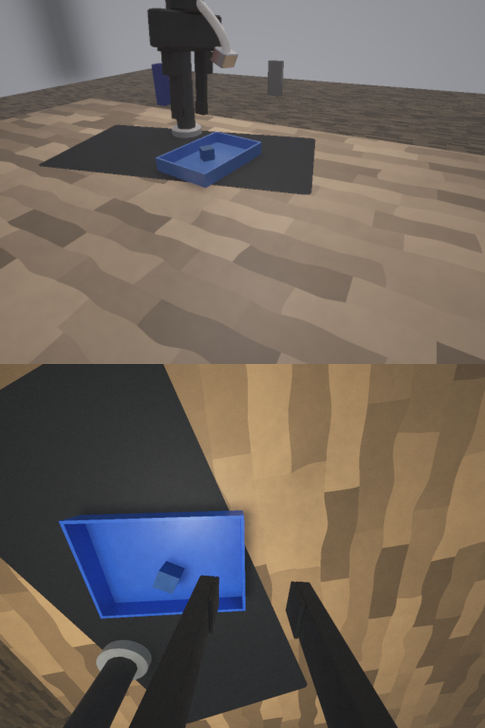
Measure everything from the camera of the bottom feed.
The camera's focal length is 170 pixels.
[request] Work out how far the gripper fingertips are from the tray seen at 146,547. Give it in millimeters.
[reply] 203
